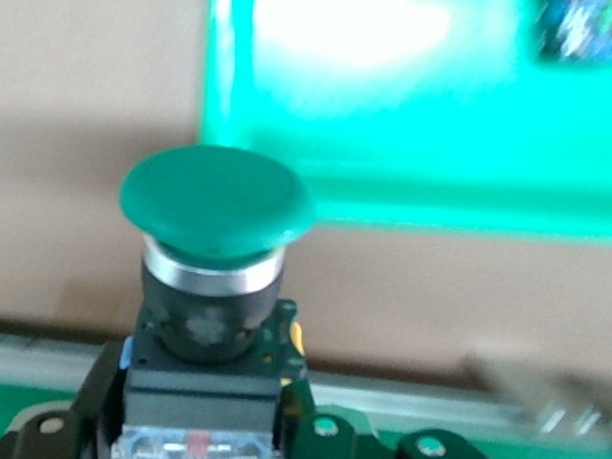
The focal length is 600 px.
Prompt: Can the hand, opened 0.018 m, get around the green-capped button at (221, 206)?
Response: no

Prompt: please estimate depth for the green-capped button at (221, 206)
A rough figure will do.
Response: Maybe 12 cm.

